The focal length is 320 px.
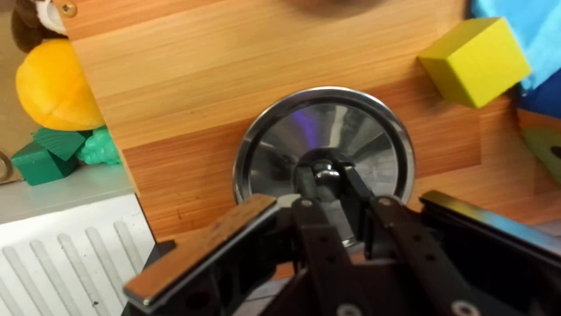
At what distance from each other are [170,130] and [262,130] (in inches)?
1.98

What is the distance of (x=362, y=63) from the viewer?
16.5cm

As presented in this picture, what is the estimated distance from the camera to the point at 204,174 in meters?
0.182

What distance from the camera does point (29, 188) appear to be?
25.2 cm

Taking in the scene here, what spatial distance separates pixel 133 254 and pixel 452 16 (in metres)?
0.220

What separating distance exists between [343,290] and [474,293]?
0.030 metres

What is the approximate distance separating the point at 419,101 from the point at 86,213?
7.83 inches

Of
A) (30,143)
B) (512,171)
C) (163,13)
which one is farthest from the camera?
(30,143)

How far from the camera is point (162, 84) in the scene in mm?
167

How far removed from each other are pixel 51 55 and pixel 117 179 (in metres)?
0.086

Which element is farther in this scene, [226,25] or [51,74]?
[51,74]

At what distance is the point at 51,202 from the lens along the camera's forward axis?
0.206 metres

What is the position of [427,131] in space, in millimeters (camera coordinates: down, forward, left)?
(-15, 178, -82)

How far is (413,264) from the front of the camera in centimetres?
8.6

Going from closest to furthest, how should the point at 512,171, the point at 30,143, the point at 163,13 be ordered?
1. the point at 163,13
2. the point at 512,171
3. the point at 30,143

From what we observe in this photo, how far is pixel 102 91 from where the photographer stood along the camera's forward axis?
16.8 cm

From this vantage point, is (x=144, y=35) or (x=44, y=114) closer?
(x=144, y=35)

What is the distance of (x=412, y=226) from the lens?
104 mm

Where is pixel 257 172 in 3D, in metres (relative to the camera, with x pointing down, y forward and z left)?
(0.008, 0.179, 0.012)

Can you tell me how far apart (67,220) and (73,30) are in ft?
0.352

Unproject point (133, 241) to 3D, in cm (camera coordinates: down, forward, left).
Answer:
(5.0, 19.5, 8.8)

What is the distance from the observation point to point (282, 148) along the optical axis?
6.85 inches

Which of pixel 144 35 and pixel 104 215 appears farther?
pixel 104 215
